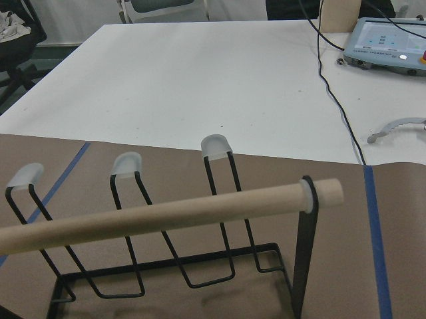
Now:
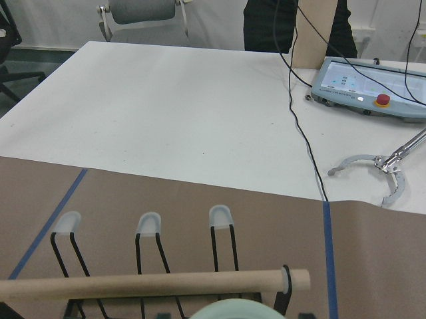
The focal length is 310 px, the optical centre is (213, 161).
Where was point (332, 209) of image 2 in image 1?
[375, 173]
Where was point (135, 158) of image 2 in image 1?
[148, 134]
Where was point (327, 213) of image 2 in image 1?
[369, 177]
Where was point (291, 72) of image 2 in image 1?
[319, 36]
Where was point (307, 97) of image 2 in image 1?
[340, 61]
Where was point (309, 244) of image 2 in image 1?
[348, 215]
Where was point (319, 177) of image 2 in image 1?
[356, 144]
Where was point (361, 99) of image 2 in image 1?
[404, 57]
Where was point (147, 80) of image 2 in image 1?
[162, 56]
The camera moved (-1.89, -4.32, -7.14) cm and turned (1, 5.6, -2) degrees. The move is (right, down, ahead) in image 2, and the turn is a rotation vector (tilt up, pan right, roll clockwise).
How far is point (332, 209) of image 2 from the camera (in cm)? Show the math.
Same point in image 1: (375, 173)
Lens distortion: small
Without the rotation = (375, 173) rotated by (-1, -5.6, 2) degrees = (338, 183)
Disparity in y = 183 − 209 = -26 px
Pixels from centre = 183 − 161 = 22 px
Depth = (focal length × move down − pixels from centre × move ahead) / disparity = (310 × (-4.32) − 22 × (-7.14)) / (-26) = (-1339.2 − (-157.08)) / (-26) = -1182.12 / (-26) = 45.5 cm
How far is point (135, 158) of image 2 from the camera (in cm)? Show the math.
Same point in image 1: (148, 134)
Lens distortion: small
Without the rotation = (148, 134) rotated by (-1, -5.6, 2) degrees = (117, 136)
Disparity in y = 136 − 158 = -22 px
Pixels from centre = 136 − 161 = -25 px
Depth = (focal length × move down − pixels from centre × move ahead) / disparity = (310 × (-4.32) − (-25) × (-7.14)) / (-22) = (-1339.2 − 178.5) / (-22) = -1517.7 / (-22) = 69.0 cm
